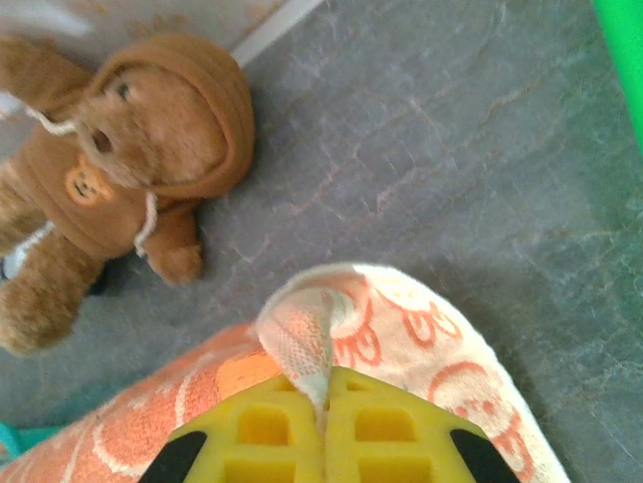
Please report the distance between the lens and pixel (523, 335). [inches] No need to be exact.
8
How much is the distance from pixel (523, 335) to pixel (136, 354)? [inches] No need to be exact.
14
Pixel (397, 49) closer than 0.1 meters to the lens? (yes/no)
No.
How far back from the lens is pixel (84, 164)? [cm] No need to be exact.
29
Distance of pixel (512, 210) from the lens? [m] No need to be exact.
0.22
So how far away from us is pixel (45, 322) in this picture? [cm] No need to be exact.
32
